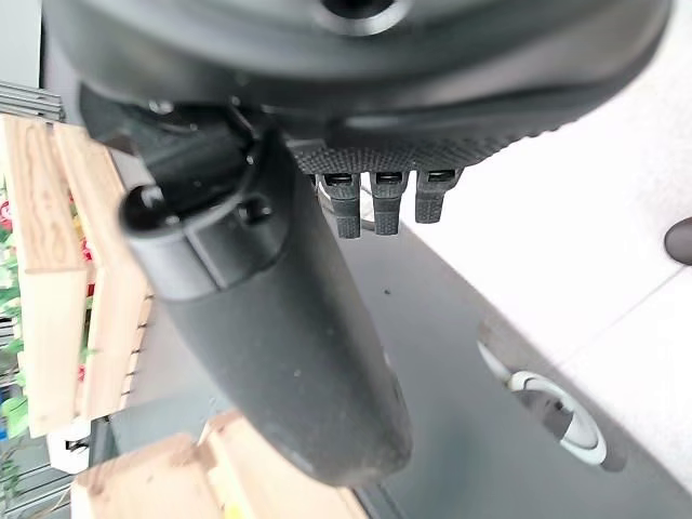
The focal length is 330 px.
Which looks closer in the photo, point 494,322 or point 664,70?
point 664,70

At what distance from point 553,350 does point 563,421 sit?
11.6 centimetres

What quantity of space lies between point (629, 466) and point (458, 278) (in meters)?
0.34

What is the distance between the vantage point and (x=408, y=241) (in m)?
0.66

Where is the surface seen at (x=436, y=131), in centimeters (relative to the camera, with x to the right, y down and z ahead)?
(1.7, -2.6, 6.0)

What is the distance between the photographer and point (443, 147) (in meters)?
0.07

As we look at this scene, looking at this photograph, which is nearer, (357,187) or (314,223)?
(314,223)

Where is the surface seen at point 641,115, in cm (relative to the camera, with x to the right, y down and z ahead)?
(38.9, -20.4, 42.4)

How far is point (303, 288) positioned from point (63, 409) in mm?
672

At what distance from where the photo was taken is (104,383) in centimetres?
54.4

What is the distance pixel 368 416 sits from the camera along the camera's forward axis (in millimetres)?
80

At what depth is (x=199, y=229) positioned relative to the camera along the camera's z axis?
5.3 centimetres

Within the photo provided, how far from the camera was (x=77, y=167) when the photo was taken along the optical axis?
497mm

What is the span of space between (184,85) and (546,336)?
0.59m

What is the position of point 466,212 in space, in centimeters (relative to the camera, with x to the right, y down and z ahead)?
(21.6, -10.4, 58.3)

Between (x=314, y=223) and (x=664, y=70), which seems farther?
(x=664, y=70)

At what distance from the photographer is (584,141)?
466 millimetres

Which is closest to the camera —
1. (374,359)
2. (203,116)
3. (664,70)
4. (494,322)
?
(203,116)

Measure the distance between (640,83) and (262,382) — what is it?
0.60 metres

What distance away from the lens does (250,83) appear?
0.05 m

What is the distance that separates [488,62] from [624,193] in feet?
1.78

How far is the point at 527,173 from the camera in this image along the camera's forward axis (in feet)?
1.69

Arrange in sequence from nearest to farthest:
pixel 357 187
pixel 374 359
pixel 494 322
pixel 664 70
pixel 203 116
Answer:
pixel 203 116, pixel 374 359, pixel 357 187, pixel 664 70, pixel 494 322
